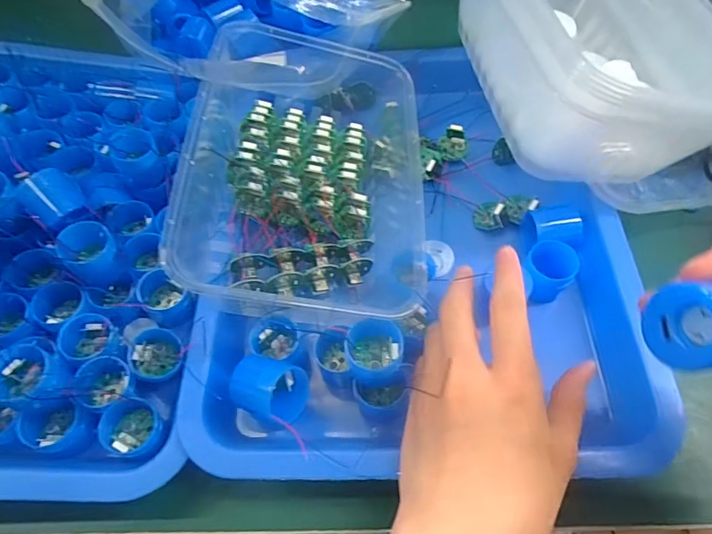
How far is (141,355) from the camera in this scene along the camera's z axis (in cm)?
28.5

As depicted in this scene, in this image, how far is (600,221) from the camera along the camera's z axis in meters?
0.30

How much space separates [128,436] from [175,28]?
336mm

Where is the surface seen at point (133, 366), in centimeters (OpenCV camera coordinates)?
(-13.0, 5.8, 27.9)

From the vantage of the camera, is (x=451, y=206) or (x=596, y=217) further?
(x=451, y=206)

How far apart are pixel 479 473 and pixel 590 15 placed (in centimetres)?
35.2

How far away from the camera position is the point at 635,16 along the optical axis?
1.116ft

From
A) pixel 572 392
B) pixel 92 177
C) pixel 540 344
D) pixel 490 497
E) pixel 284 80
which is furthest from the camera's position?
pixel 284 80

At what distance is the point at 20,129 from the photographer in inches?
13.57

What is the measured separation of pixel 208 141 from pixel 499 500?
278 mm

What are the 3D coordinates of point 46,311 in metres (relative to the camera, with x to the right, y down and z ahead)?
(-0.189, 0.027, 0.292)

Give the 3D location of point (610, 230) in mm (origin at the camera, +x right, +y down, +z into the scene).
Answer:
(159, -23, 298)

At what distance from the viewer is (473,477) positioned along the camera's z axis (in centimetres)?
19.2

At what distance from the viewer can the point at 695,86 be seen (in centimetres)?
30.0

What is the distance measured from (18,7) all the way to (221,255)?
0.74 m

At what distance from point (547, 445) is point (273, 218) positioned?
0.21 m

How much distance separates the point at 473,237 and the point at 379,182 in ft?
0.26

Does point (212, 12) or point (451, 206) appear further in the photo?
point (212, 12)

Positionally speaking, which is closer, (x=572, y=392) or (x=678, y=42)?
(x=572, y=392)

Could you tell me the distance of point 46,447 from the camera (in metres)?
0.26

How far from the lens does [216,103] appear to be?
0.35m

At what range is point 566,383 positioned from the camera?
243 mm

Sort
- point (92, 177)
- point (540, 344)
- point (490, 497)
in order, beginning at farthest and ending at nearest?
point (92, 177) > point (540, 344) > point (490, 497)
